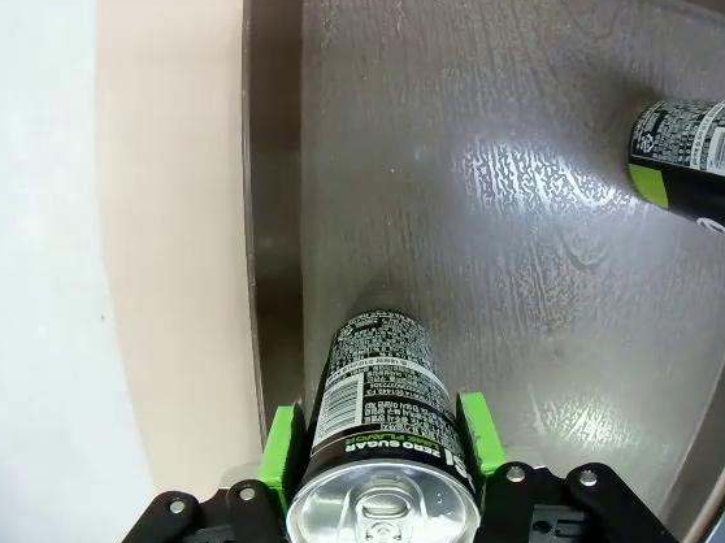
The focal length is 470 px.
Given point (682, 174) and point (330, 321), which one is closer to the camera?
point (682, 174)

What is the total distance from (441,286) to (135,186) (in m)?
0.157

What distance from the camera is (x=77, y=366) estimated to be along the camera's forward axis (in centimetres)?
25.7

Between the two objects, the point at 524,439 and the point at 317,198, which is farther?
the point at 524,439

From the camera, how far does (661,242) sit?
0.201 metres

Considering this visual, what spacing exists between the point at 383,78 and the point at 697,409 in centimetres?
26.2

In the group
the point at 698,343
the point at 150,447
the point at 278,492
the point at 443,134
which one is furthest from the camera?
the point at 150,447

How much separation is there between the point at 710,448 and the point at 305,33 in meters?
0.334

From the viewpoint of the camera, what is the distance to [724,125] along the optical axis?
0.379 ft

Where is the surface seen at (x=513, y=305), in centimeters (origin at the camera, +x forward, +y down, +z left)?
(21.7, 1.6, -7.2)

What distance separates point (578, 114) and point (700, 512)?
27.7cm

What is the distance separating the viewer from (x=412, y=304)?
0.221 meters

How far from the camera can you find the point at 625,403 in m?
0.231

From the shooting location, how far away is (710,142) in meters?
0.122

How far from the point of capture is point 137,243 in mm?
223

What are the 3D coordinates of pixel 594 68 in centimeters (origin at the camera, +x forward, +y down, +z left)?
(17.8, -9.1, -10.3)

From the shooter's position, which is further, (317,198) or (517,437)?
(517,437)

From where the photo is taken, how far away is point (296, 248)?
21.4 cm

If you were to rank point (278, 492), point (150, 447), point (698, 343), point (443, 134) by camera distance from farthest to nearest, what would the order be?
point (150, 447) → point (698, 343) → point (443, 134) → point (278, 492)

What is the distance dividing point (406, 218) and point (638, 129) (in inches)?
4.45

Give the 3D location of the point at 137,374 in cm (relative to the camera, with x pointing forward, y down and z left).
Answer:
(25.1, 6.0, 13.2)

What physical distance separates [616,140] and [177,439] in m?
0.294

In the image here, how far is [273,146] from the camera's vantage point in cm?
18.9
